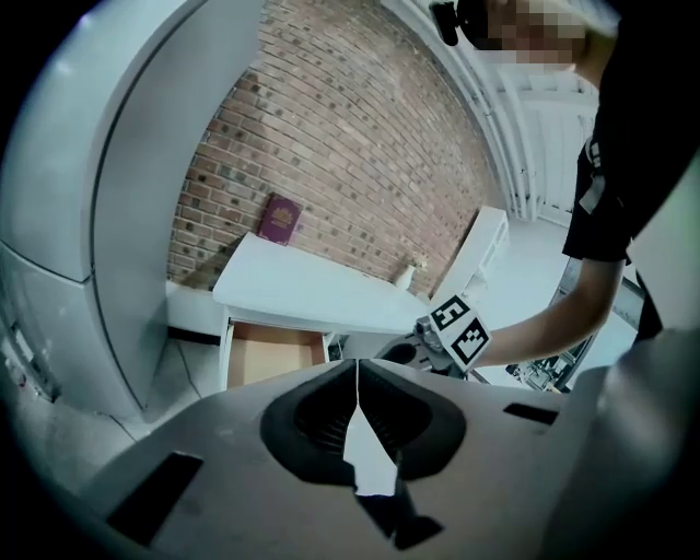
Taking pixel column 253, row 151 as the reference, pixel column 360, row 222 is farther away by 418 millimetres.
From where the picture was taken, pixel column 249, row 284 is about 354 millimetres away.
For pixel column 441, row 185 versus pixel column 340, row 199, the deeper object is pixel column 441, row 185.
